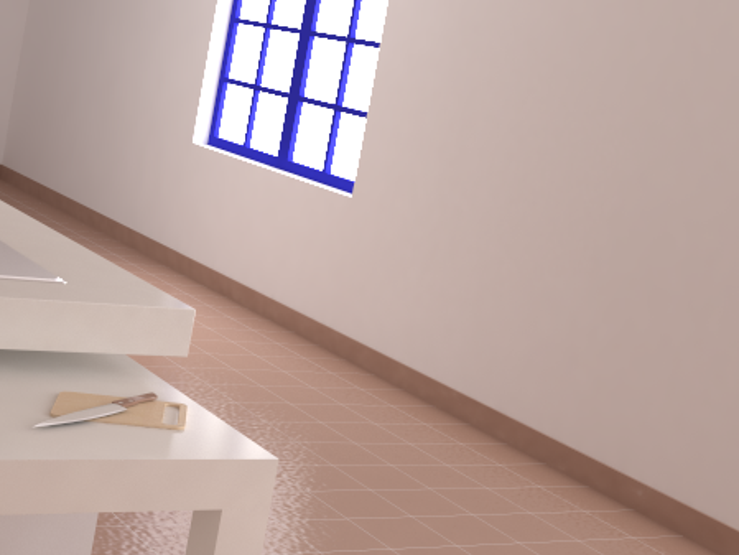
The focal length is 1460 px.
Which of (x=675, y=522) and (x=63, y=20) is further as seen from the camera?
(x=63, y=20)

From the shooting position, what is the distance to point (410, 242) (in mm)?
6332

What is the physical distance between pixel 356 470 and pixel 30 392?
7.68 ft

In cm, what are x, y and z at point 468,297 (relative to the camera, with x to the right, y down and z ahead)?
(40, 8, 597)

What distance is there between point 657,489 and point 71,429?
2.92 m

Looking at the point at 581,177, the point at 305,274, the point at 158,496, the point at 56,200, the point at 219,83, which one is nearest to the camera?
the point at 158,496

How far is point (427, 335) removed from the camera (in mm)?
6186

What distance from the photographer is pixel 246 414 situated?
17.8 feet

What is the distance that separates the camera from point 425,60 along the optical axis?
6.33m

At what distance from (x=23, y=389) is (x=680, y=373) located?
2790 millimetres

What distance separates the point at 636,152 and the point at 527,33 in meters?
0.83

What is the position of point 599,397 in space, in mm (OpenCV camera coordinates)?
(829, 429, 5285)

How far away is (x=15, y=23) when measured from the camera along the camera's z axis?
10500 millimetres

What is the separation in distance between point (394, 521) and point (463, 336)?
1.59 metres

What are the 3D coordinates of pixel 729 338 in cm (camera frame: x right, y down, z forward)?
(118, 20, 479)

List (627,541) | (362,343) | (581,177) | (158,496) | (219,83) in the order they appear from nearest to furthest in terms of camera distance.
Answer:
1. (158,496)
2. (627,541)
3. (581,177)
4. (362,343)
5. (219,83)

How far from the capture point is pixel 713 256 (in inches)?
192

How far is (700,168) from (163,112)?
4.29 metres

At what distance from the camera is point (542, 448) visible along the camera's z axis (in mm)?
5512

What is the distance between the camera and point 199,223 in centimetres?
800

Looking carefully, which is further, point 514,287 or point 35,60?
point 35,60

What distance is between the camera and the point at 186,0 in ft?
27.4

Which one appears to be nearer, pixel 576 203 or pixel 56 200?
pixel 576 203
